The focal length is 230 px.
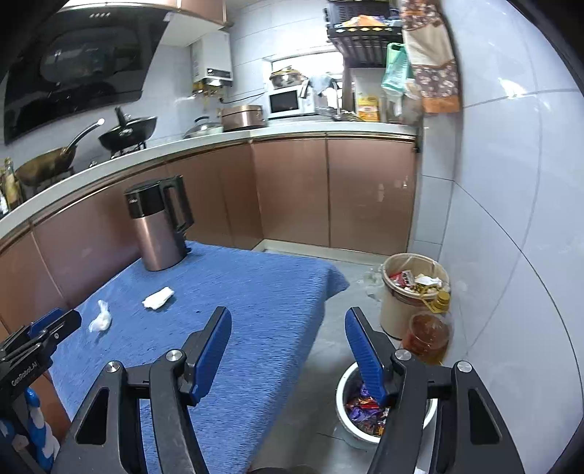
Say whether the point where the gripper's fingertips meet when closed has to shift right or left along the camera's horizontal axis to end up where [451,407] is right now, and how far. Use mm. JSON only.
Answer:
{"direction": "right", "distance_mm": 57}

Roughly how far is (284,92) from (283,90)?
0.079 feet

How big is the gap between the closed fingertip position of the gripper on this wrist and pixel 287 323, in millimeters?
255

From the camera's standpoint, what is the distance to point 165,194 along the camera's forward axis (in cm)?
52.1

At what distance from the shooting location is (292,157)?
3.741 feet

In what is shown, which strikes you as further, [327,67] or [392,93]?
[327,67]

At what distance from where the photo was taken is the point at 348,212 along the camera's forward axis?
1.168m

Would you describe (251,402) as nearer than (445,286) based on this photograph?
Yes

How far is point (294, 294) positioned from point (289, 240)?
100.8 cm

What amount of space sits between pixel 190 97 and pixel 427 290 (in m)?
1.849

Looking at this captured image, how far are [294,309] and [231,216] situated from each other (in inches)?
34.90

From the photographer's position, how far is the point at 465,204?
56.9cm

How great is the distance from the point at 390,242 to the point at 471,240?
0.638 meters

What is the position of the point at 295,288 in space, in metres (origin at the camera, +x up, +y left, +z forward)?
(-0.070, -0.016, 0.452)

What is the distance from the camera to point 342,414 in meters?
0.376

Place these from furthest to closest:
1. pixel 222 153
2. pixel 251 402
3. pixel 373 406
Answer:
pixel 222 153
pixel 373 406
pixel 251 402

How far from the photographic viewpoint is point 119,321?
384 mm

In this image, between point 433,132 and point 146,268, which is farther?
point 433,132

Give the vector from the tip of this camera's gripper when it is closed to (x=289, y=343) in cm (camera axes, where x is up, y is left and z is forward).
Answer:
(-10.4, -0.2, 20.3)

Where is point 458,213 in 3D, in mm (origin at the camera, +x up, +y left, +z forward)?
(150, -630, 646)

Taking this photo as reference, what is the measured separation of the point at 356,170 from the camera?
1033mm

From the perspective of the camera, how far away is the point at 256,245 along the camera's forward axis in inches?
56.63

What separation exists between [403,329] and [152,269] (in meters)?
0.885

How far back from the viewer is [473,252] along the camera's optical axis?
492mm

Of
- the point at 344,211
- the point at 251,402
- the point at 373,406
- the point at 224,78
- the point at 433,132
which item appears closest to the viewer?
the point at 251,402

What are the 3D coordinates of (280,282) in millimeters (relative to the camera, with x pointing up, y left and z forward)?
(-61, 15, 475)

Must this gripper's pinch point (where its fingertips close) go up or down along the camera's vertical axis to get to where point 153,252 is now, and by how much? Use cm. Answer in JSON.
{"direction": "up", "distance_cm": 4.1}
